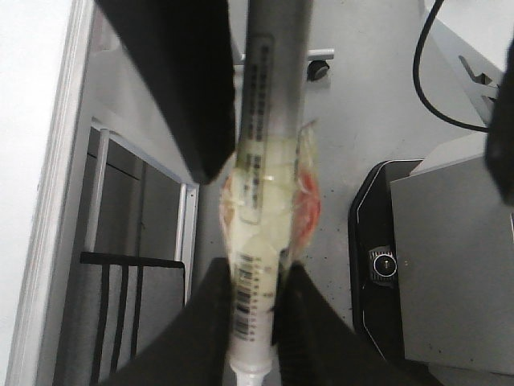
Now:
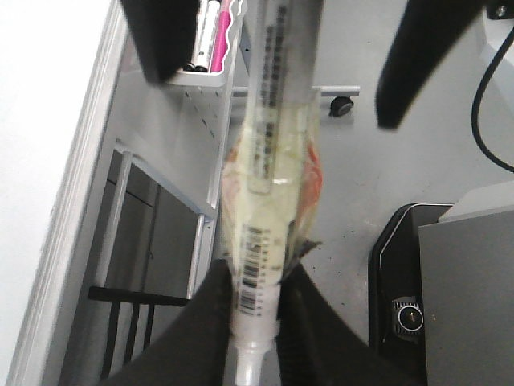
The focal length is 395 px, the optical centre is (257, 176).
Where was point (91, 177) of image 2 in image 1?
[70, 154]
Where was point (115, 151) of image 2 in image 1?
[92, 129]
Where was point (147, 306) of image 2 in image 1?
[136, 267]
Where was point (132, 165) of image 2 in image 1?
[110, 141]
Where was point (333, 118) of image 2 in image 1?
[311, 82]
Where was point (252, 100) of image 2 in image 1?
moved
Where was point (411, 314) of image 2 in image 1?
[385, 261]
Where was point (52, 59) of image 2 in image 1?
[24, 49]
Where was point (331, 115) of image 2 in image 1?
[308, 79]
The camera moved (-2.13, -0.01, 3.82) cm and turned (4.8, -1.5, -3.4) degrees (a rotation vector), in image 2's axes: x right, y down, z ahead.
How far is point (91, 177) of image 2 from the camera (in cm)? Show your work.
Match in image 1: (70, 154)
Lens distortion: small
Without the rotation = (70, 154) rotated by (-4.8, 1.5, 3.4) degrees = (84, 177)
Shift in x = 84 - 91 = -7 px, too small to triangulate
Estimated depth ≈ 28.1 cm
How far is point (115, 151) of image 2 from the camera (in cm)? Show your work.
Match in image 1: (92, 129)
Lens distortion: small
Without the rotation = (92, 129) rotated by (-4.8, 1.5, 3.4) degrees = (107, 153)
Shift in x = 107 - 115 = -8 px, too small to triangulate
Estimated depth ≈ 38.5 cm
